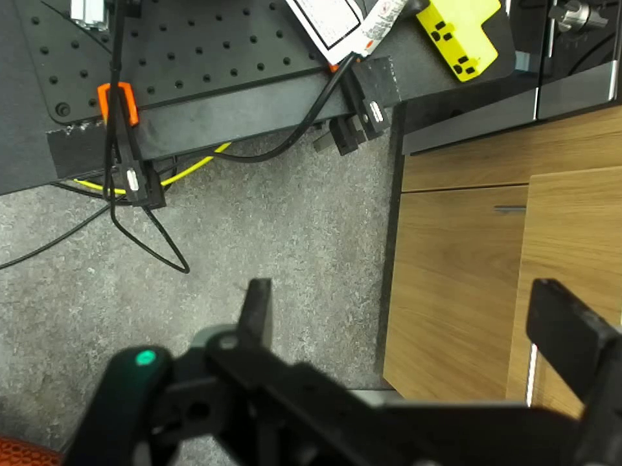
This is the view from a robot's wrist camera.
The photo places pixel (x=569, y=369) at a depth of 0.135 metres.
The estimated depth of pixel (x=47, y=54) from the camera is 0.431 metres.
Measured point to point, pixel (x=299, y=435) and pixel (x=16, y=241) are 1.226 metres apart.
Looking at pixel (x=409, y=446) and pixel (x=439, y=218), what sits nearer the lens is pixel (x=409, y=446).
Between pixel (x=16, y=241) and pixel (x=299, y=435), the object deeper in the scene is pixel (x=16, y=241).
